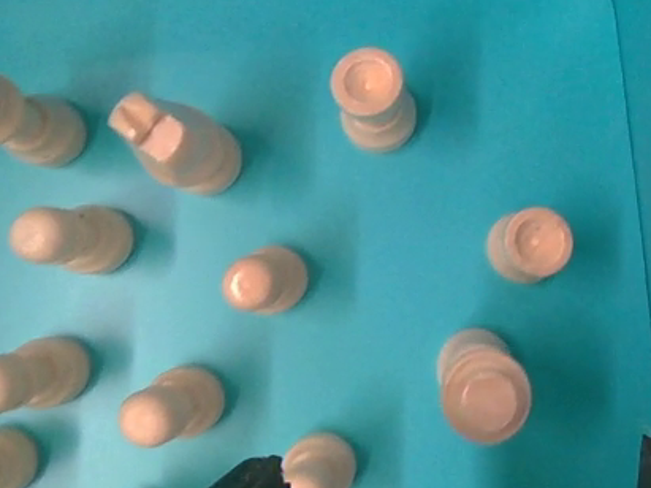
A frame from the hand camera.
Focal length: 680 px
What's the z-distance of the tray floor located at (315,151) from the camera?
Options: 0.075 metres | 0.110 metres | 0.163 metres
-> 0.163 metres
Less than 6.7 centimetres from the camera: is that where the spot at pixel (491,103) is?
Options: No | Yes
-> No
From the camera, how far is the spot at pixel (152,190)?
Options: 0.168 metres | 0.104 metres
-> 0.168 metres
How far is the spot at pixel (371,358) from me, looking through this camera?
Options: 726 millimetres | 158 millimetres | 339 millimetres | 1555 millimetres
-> 158 millimetres
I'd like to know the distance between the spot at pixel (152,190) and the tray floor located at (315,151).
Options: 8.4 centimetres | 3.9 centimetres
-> 3.9 centimetres
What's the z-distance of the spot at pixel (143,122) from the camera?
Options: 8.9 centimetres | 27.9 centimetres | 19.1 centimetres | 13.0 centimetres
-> 13.0 centimetres
